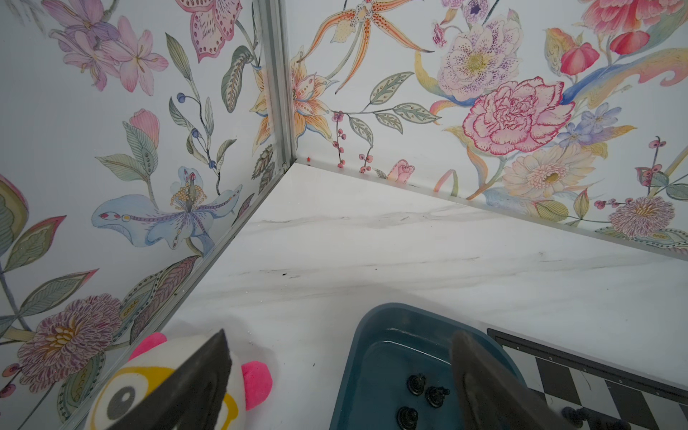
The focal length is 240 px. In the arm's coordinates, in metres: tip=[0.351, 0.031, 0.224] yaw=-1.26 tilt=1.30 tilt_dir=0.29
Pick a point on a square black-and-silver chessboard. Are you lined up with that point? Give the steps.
Square black-and-silver chessboard: at (572, 381)
Where the gripper would land if it went straight down: below the picture
Error right in the picture ≈ 0.273 m
Error up in the picture ≈ 0.039 m
Picture right, in the arm's axes = (cos(yaw), sin(yaw)) = (cos(-1.26), sin(-1.26)) = (0.306, -0.952)
Picture up, in the arm's axes = (-sin(yaw), cos(yaw)) = (0.952, 0.306)
Move = error right · picture right + error up · picture up = 0.273 · (0.306, -0.952) + 0.039 · (0.952, 0.306) = (0.121, -0.248) m
Goal = tip + move = (0.351, 0.031) + (0.121, -0.248) = (0.472, -0.217) m
Distance to move = √(0.121² + (-0.248)²) = 0.276 m
Lined up (within 0.02 m)? 0.276 ≥ 0.02, so no
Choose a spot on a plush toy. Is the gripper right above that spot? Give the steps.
Plush toy: at (158, 356)
Where the gripper would land if it went straight down: below the picture
Error right in the picture ≈ -0.148 m
Error up in the picture ≈ 0.043 m
Picture right, in the arm's axes = (cos(yaw), sin(yaw)) = (cos(-1.26), sin(-1.26)) = (0.306, -0.952)
Picture up, in the arm's axes = (-sin(yaw), cos(yaw)) = (0.952, 0.306)
Move = error right · picture right + error up · picture up = -0.148 · (0.306, -0.952) + 0.043 · (0.952, 0.306) = (-0.004, 0.154) m
Goal = tip + move = (0.351, 0.031) + (-0.004, 0.154) = (0.347, 0.185) m
Distance to move = √((-0.004)² + 0.154²) = 0.154 m
Lined up (within 0.02 m)? 0.154 ≥ 0.02, so no
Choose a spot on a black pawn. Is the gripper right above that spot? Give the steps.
Black pawn: at (435, 393)
Where the gripper would land if it went straight down: below the picture
Error right in the picture ≈ 0.117 m
Error up in the picture ≈ 0.030 m
Picture right, in the arm's axes = (cos(yaw), sin(yaw)) = (cos(-1.26), sin(-1.26)) = (0.306, -0.952)
Picture up, in the arm's axes = (-sin(yaw), cos(yaw)) = (0.952, 0.306)
Move = error right · picture right + error up · picture up = 0.117 · (0.306, -0.952) + 0.030 · (0.952, 0.306) = (0.064, -0.102) m
Goal = tip + move = (0.351, 0.031) + (0.064, -0.102) = (0.415, -0.071) m
Distance to move = √(0.064² + (-0.102)²) = 0.120 m
Lined up (within 0.02 m)? 0.120 ≥ 0.02, so no
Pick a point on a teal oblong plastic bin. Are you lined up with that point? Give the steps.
Teal oblong plastic bin: at (402, 338)
Where the gripper would land if it went straight down: below the picture
Error right in the picture ≈ 0.093 m
Error up in the picture ≈ 0.083 m
Picture right, in the arm's axes = (cos(yaw), sin(yaw)) = (cos(-1.26), sin(-1.26)) = (0.306, -0.952)
Picture up, in the arm's axes = (-sin(yaw), cos(yaw)) = (0.952, 0.306)
Move = error right · picture right + error up · picture up = 0.093 · (0.306, -0.952) + 0.083 · (0.952, 0.306) = (0.107, -0.063) m
Goal = tip + move = (0.351, 0.031) + (0.107, -0.063) = (0.458, -0.032) m
Distance to move = √(0.107² + (-0.063)²) = 0.124 m
Lined up (within 0.02 m)? 0.124 ≥ 0.02, so no
